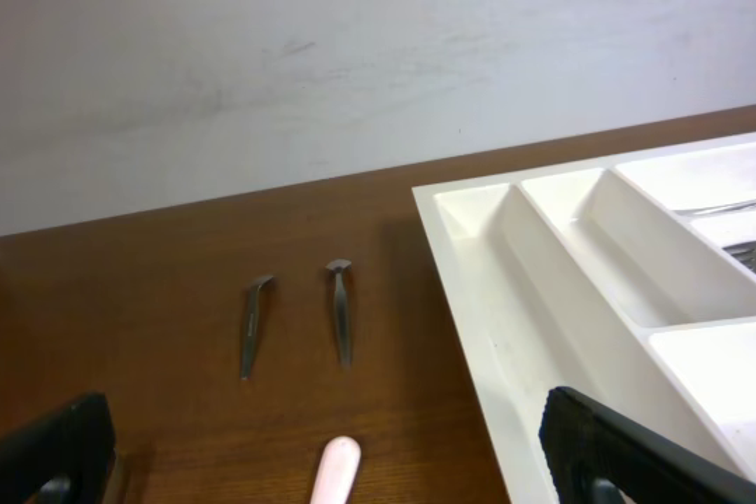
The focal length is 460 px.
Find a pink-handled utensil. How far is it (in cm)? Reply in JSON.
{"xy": [339, 462], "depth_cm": 25.6}
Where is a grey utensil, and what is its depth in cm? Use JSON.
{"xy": [262, 280], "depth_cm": 43.1}
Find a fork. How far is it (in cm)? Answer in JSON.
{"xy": [753, 252], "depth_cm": 34.1}
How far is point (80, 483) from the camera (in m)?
0.084
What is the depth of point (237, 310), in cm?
40.7
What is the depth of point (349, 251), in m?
0.454
